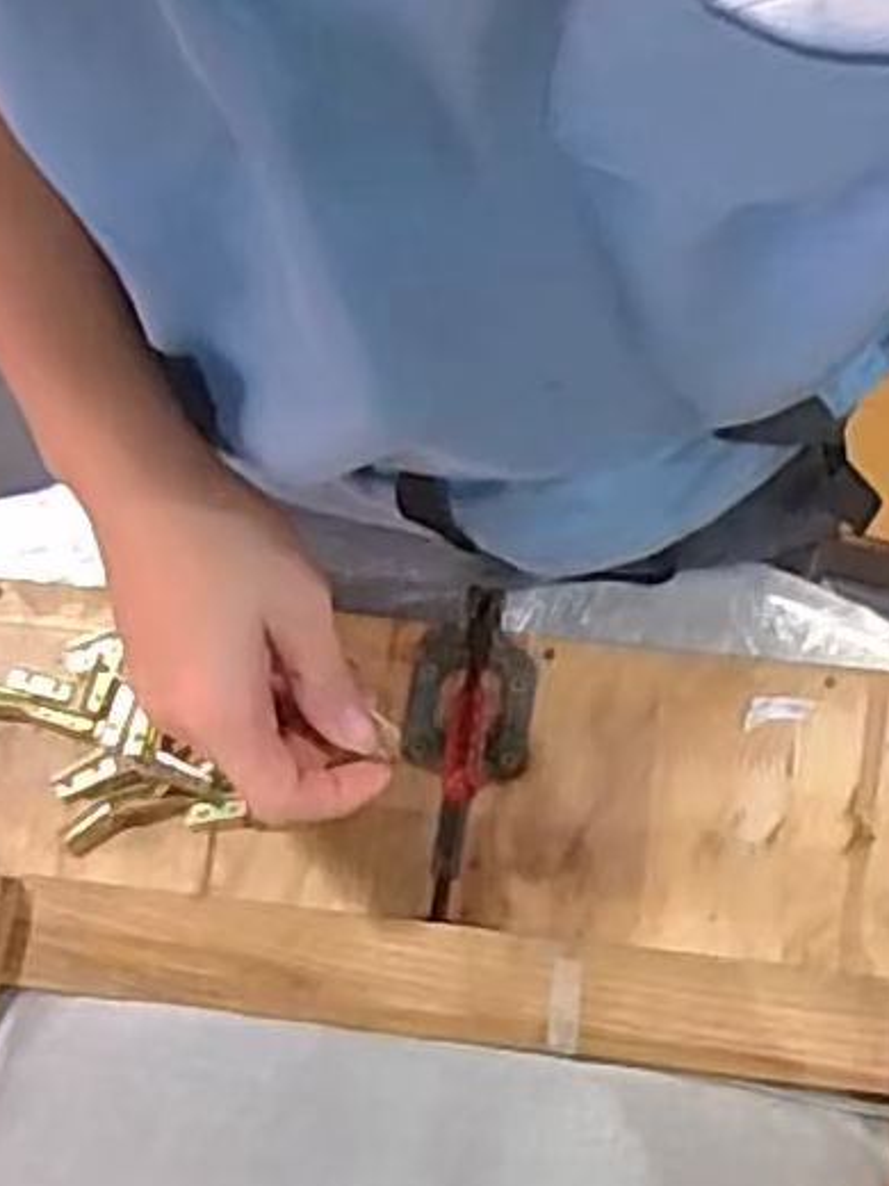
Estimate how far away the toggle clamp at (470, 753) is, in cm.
62.9
